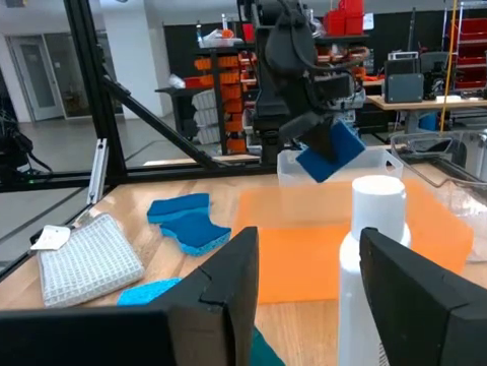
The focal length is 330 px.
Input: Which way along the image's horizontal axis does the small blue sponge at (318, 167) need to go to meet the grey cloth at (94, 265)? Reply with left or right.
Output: Left.
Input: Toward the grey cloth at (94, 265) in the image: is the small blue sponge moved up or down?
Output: Down.
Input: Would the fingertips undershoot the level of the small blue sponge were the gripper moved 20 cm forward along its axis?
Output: Yes.
